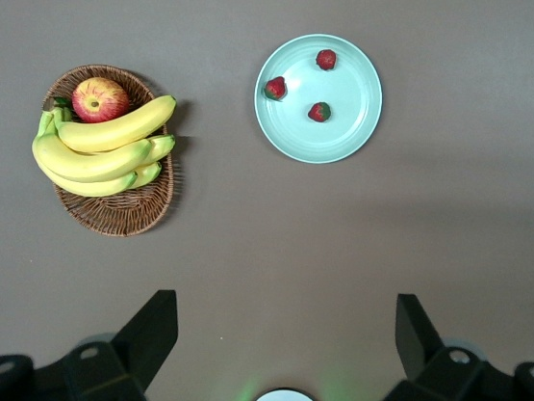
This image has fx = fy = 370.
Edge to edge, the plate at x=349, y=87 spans 19.8 centimeters.
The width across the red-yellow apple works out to 7.6 centimeters.
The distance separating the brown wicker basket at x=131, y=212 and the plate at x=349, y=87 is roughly 42.9 centimeters.
